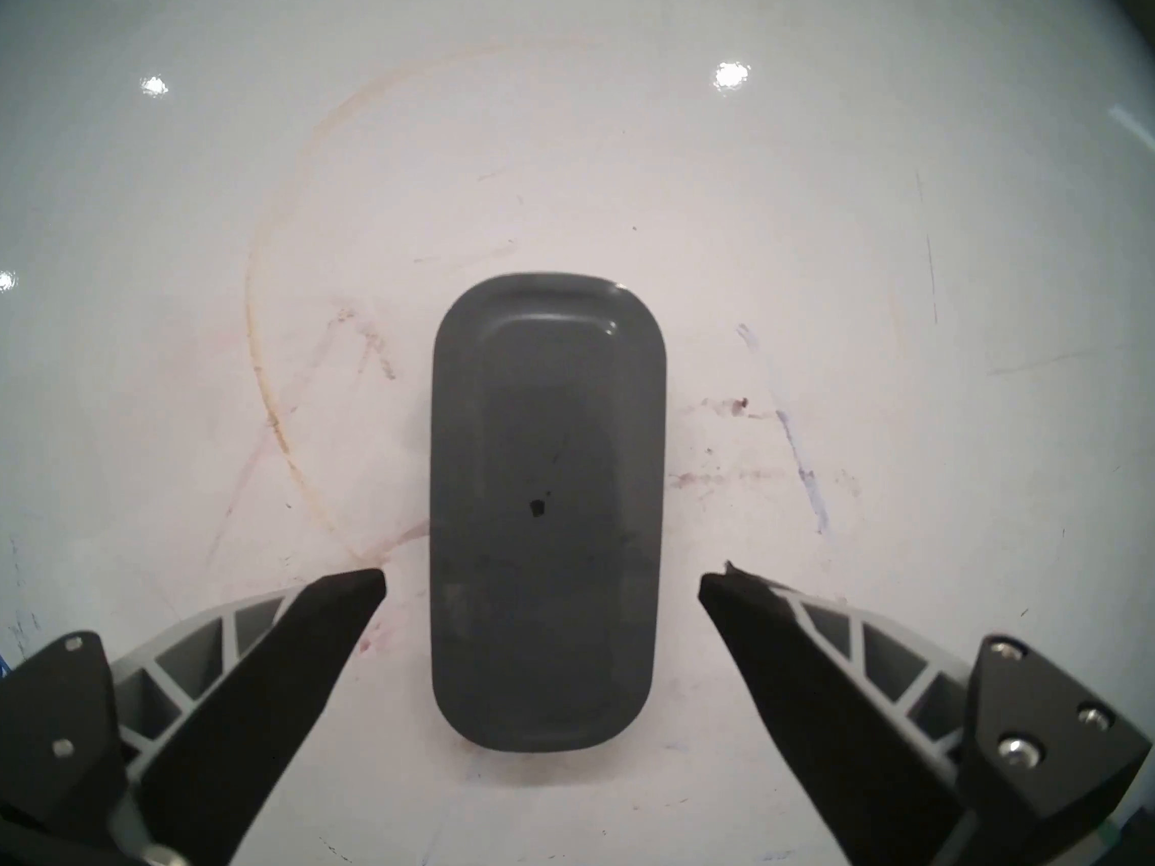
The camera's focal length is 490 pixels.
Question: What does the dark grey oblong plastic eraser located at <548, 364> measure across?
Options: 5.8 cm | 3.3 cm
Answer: 5.8 cm

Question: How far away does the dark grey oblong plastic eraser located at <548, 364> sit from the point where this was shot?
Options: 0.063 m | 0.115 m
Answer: 0.115 m

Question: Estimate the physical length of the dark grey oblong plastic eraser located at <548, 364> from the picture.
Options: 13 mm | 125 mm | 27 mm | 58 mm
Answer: 125 mm

